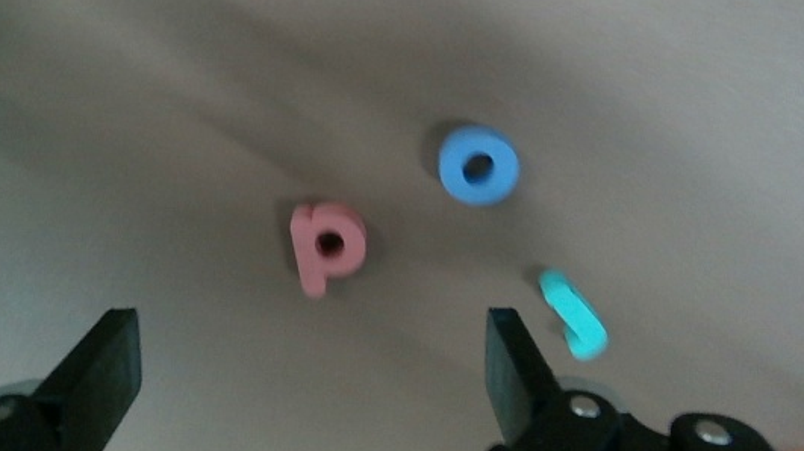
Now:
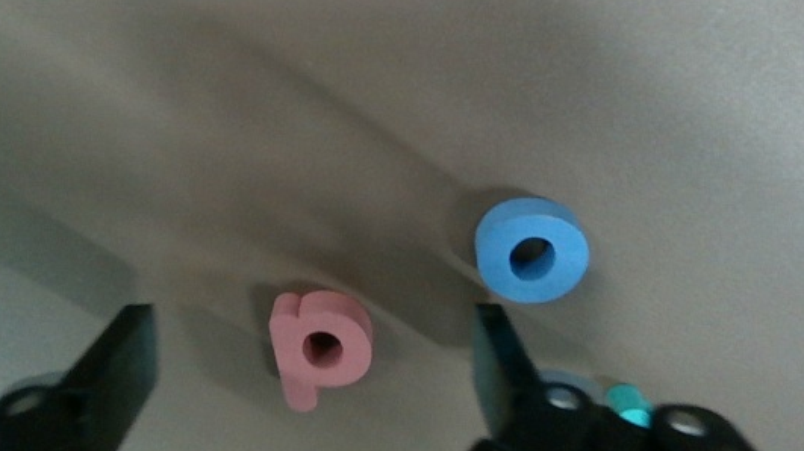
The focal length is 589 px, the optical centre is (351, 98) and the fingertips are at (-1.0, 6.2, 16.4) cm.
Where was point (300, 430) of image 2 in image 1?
[313, 308]
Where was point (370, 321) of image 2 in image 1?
[364, 224]
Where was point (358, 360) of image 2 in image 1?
[356, 254]
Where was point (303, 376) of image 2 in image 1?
[315, 267]
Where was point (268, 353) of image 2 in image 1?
[288, 253]
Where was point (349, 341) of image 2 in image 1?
[349, 239]
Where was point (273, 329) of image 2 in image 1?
[292, 231]
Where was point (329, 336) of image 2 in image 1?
[334, 235]
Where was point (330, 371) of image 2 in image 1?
[336, 262]
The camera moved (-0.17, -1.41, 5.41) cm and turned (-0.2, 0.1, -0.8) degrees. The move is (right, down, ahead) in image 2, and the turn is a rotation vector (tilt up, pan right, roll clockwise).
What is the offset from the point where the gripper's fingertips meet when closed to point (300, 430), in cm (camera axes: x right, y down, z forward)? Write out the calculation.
Match in image 1: (313, 308)
Lens distortion: small
Without the rotation = (313, 308) rotated by (0.2, -0.1, 0.8) degrees = (309, 305)
Shift in y = 305 − 430 = -125 px
Pixels from centre = 305 − 98 = 207 px
Depth = (focal length × move down − pixels from centre × move ahead) / shift = (589 × (-1.41) − 207 × 5.41) / (-125) = (-830.49 − 1119.87) / (-125) = -1950.36 / (-125) = 15.6 cm
Right of the camera = (x − centre x) × depth / focal length = (300 − 351) × 15.6 / 589 = -1.4 cm
Down from the camera = (y − centre y) × depth / focal length = (430 − 98) × 15.6 / 589 = 8.8 cm
Offset = (right, down, depth) − fingertips = (-1.4, 8.8, 15.6) − (-1.0, 6.2, 16.4) = (-0.4, 2.6, -0.8) cm
Between the fingers? no
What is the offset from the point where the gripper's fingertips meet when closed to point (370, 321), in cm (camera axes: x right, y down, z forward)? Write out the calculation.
Match in image 1: (364, 224)
Lens distortion: small
Without the rotation = (364, 224) rotated by (0.2, -0.1, 0.8) degrees = (361, 222)
Shift in y = 222 − 321 = -99 px
Pixels from centre = 222 − 98 = 124 px
Depth = (focal length × move down − pixels from centre × move ahead) / shift = (589 × (-1.41) − 124 × 5.41) / (-99) = (-830.49 − 670.84) / (-99) = -1501.33 / (-99) = 15.2 cm
Right of the camera = (x − centre x) × depth / focal length = (370 − 351) × 15.2 / 589 = 0.5 cm
Down from the camera = (y − centre y) × depth / focal length = (321 − 98) × 15.2 / 589 = 5.8 cm
Offset = (right, down, depth) − fingertips = (0.5, 5.8, 15.2) − (-1.0, 6.2, 16.4) = (1.5, -0.4, -1.2) cm
Between the fingers? yes
